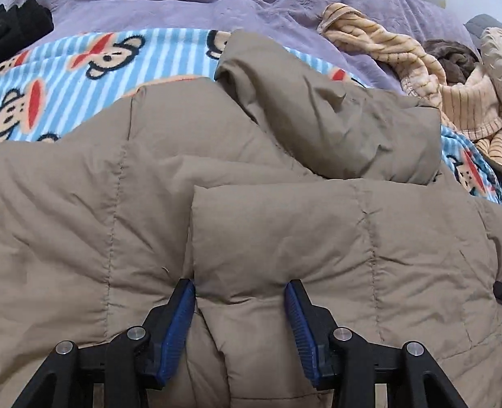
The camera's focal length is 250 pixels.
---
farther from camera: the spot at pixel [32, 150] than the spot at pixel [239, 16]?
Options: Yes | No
No

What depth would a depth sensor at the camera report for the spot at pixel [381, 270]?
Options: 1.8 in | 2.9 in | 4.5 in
4.5 in

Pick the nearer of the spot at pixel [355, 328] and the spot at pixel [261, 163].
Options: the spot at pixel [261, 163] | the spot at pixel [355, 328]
the spot at pixel [355, 328]

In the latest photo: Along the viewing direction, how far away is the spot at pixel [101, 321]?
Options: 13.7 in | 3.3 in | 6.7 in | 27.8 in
3.3 in

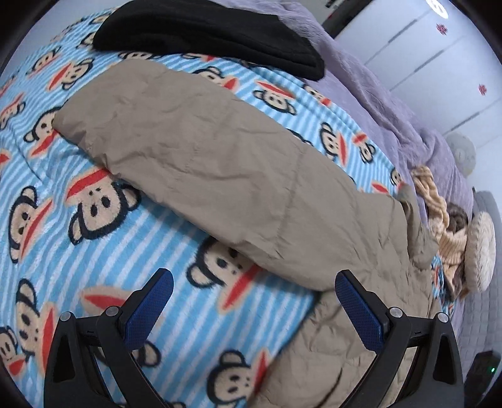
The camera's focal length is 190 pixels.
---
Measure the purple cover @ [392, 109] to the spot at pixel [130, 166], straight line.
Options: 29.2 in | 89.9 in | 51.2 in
29.2 in

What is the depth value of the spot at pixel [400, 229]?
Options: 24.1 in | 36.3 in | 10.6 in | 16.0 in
10.6 in

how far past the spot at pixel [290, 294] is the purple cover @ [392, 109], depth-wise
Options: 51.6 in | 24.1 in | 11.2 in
11.2 in

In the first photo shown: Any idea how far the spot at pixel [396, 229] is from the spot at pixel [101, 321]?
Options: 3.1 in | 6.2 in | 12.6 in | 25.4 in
6.2 in

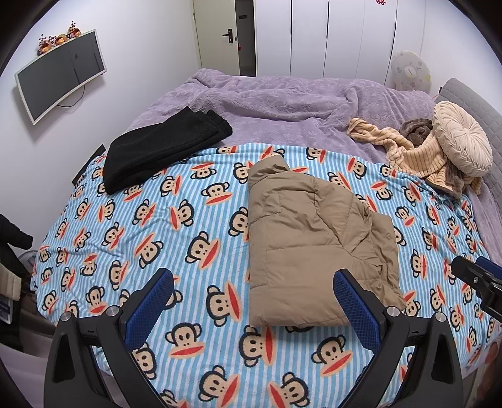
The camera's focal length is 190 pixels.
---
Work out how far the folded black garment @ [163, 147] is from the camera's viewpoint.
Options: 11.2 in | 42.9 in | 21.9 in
21.9 in

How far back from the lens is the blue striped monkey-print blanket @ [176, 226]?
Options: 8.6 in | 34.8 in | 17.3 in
17.3 in

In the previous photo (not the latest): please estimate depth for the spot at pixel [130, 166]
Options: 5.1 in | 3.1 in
5.1 in

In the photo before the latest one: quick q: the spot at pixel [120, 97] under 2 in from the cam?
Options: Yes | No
No

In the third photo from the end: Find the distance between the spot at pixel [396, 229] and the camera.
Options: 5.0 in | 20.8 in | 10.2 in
5.0 in

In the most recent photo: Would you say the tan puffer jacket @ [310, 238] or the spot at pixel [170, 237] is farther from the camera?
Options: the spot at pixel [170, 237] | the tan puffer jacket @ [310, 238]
the spot at pixel [170, 237]

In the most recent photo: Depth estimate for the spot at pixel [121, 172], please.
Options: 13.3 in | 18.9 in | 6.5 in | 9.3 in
18.9 in

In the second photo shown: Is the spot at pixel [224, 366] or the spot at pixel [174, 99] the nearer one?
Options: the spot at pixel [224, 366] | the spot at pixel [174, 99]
the spot at pixel [224, 366]

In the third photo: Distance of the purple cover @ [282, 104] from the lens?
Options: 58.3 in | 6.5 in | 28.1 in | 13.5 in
28.1 in

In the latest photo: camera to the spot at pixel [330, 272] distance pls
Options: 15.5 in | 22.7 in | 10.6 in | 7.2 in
10.6 in

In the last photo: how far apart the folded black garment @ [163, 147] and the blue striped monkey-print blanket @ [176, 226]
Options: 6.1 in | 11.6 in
11.6 in

